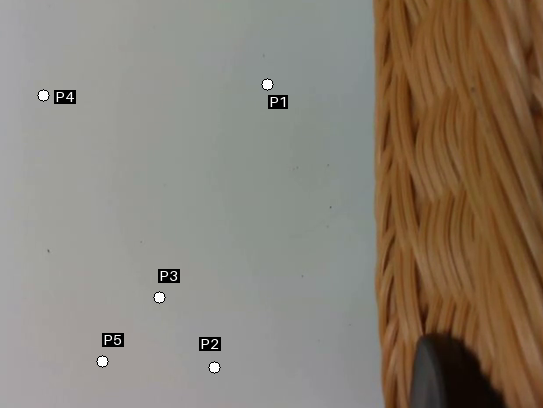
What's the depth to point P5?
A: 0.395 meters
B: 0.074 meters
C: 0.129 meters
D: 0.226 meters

D

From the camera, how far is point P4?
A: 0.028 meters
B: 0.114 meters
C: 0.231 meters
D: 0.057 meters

C

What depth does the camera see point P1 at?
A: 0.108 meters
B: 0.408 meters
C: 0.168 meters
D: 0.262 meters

D

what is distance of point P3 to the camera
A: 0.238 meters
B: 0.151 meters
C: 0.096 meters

A

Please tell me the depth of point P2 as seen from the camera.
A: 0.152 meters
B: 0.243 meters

B

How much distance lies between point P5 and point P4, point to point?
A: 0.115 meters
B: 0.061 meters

A

